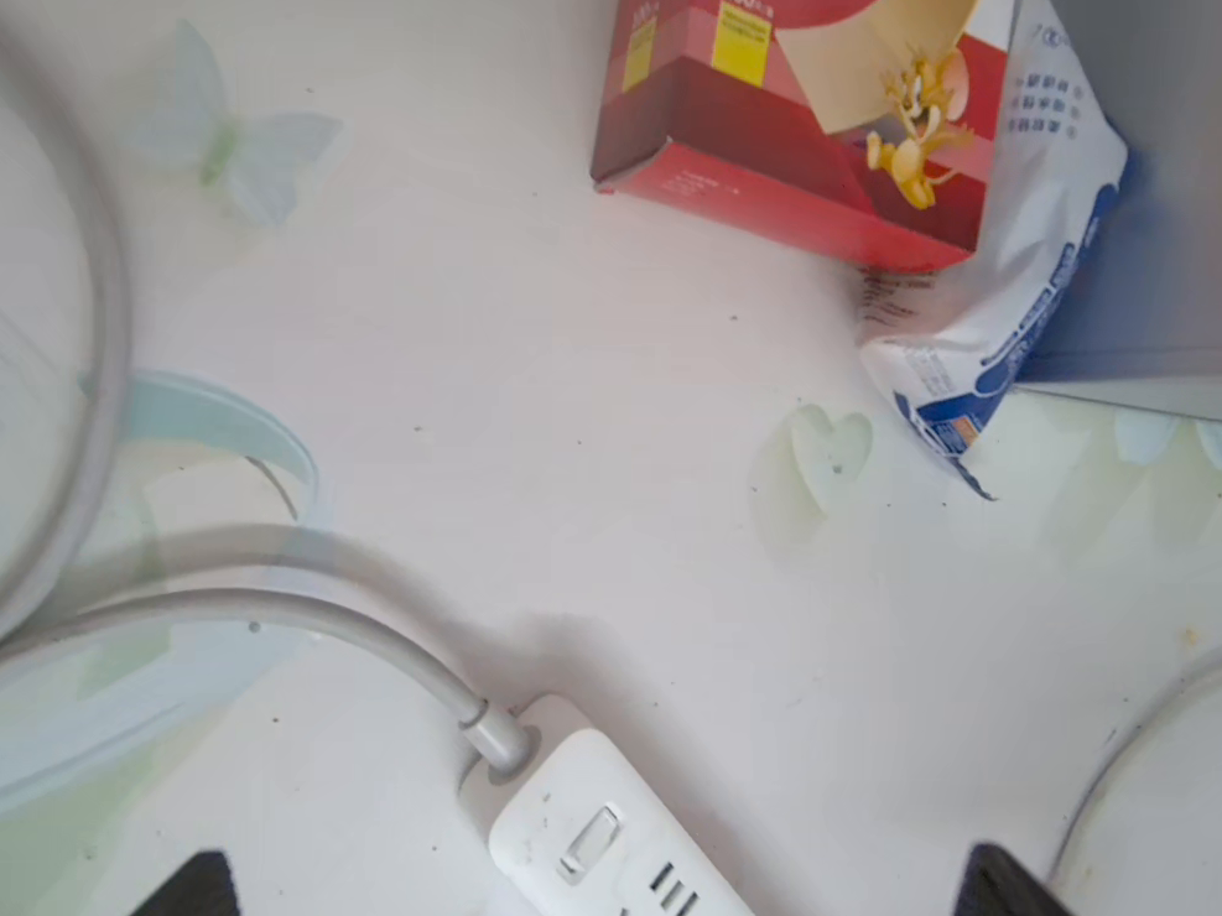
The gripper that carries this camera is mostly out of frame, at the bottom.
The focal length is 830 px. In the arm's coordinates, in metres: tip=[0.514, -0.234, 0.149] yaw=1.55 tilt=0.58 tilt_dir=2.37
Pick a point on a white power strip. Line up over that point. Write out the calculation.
White power strip: pixel (594, 848)
Going straight down, the gripper lands at: (397, 605)
Error right in the image ~ 0.045 m
Error up in the image ~ -0.060 m
Image right, in the arm's axes = (cos(yaw), sin(yaw)) = (cos(1.55), sin(1.55)) = (0.021, 1.000)
Image up, in the arm's axes = (-sin(yaw), cos(yaw)) = (-1.000, 0.021)
Move = error right * image right + error up * image up = 0.045 * (0.021, 1.000) + (-0.060) * (-1.000, 0.021) = (0.061, 0.044) m
Goal = tip + move = (0.514, -0.234) + (0.061, 0.044) = (0.575, -0.190) m
Length of the move = sqrt(0.061**2 + 0.044**2) = 0.075 m
Lined up before the move (within 0.02 m)? 0.075 >= 0.02, so no
